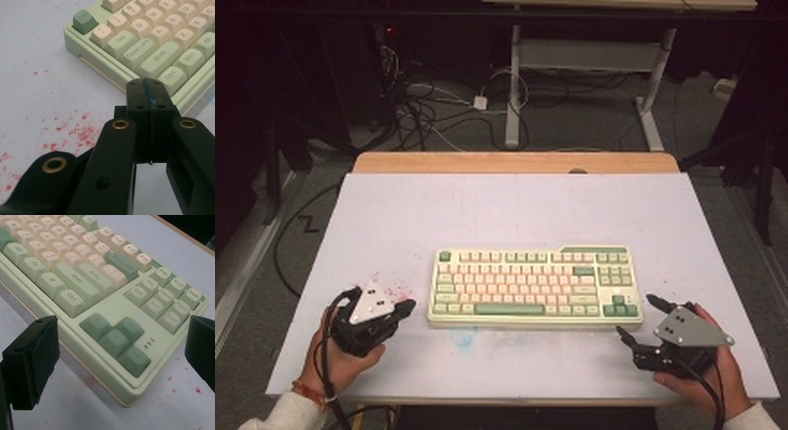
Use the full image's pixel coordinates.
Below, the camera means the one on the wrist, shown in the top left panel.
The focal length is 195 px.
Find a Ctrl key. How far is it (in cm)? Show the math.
Location: (173, 75)
Edges: (164, 71), (179, 86)
Apparent span = sqrt((179 - 164)^2 + (86 - 71)^2) = 21 px
Real span ≈ 1.5 cm
Distance from the camera = focal length * real span / apparent span = 195 * 1.5 / 21 = 13.9 cm
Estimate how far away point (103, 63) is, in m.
0.17
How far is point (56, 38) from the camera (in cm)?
22.9
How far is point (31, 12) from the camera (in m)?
0.26
